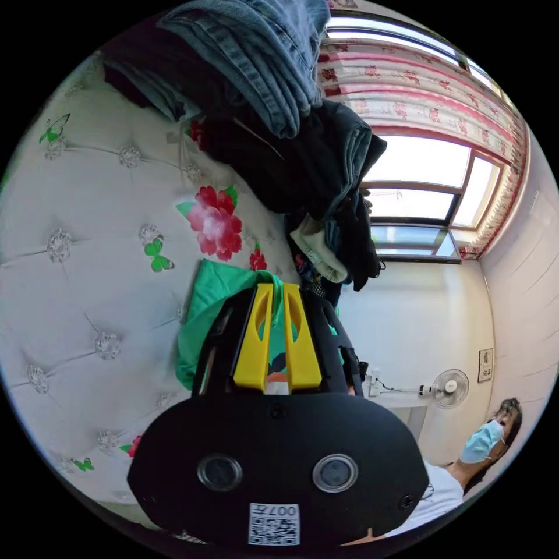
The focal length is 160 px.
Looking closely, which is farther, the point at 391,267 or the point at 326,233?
the point at 391,267

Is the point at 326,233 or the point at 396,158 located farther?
the point at 396,158

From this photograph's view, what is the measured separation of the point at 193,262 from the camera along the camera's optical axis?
300 mm

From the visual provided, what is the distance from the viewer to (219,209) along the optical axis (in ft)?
1.181

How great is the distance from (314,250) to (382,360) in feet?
7.395

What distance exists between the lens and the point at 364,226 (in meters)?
0.552

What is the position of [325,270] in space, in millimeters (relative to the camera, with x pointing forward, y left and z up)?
(791, -218, 71)

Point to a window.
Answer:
[419, 192]

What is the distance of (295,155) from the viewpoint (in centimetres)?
36.5

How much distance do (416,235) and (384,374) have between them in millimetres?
2310

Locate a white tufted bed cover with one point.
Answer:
[75, 303]

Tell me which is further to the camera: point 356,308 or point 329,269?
point 356,308

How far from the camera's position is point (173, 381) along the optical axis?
236mm

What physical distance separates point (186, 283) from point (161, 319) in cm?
8.4

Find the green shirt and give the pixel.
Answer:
(204, 317)

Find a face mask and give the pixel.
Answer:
(486,439)

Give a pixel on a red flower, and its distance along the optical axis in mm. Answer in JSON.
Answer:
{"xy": [215, 222], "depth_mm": 351}

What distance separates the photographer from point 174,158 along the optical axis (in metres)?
0.222

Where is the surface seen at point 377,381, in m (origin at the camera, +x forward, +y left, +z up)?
(1.898, -1.385, -1.398)

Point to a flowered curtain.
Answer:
(425, 93)

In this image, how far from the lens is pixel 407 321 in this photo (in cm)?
203.9

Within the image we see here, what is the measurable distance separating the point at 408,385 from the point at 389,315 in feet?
3.681

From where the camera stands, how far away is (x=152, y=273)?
0.720ft
